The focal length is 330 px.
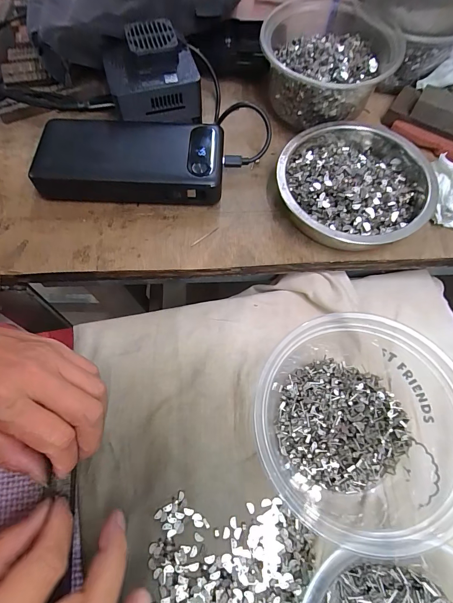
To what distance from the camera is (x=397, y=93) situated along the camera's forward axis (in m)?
0.339

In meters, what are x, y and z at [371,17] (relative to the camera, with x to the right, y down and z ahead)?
(0.127, -0.247, 0.309)

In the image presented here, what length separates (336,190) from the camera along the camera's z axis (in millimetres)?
259

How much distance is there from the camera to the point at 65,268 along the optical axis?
10.14 inches

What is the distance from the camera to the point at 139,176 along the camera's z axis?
26.9 cm

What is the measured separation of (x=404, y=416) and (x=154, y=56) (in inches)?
13.67

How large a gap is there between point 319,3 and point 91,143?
23.8 cm

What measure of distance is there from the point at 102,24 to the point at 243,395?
1.112 feet

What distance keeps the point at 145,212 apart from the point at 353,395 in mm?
221

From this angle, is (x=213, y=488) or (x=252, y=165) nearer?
(x=213, y=488)

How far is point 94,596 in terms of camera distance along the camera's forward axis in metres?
0.147

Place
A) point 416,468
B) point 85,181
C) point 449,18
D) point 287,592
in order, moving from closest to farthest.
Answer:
point 287,592
point 416,468
point 85,181
point 449,18

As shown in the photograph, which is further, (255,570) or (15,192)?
(15,192)

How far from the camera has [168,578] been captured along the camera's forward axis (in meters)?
0.191

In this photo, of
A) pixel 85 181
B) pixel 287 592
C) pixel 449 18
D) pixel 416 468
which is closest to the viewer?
pixel 287 592

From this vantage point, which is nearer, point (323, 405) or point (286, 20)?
point (323, 405)

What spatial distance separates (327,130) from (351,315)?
175 mm

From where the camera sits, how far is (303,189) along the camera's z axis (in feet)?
0.878

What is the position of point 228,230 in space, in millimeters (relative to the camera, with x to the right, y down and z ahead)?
(1, -58, 277)

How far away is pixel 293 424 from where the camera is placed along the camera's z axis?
23.3cm

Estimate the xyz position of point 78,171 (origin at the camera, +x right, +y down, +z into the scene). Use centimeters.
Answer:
(-11.9, -10.4, 26.9)

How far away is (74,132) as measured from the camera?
11.44 inches

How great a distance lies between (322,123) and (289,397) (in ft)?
0.768
